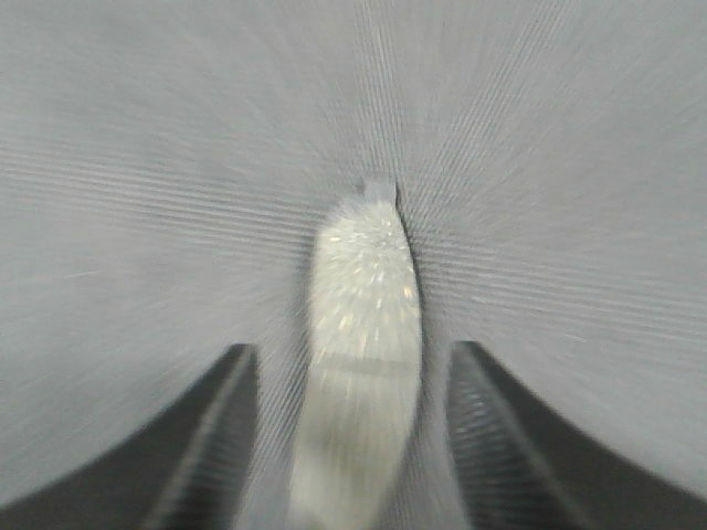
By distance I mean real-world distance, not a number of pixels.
The segment joining point column 103, row 256 and point column 267, row 35 has a length of 99 mm.
Seen from the camera, point column 590, row 350 lies at a depth of 176 mm.
Point column 57, row 361 has a depth from the camera of 197 mm.
Point column 235, row 137 and point column 698, row 329 sit about 165 mm from each other.
The 3D distance between point column 57, row 361 and point column 590, row 350 comes to 183 mm.
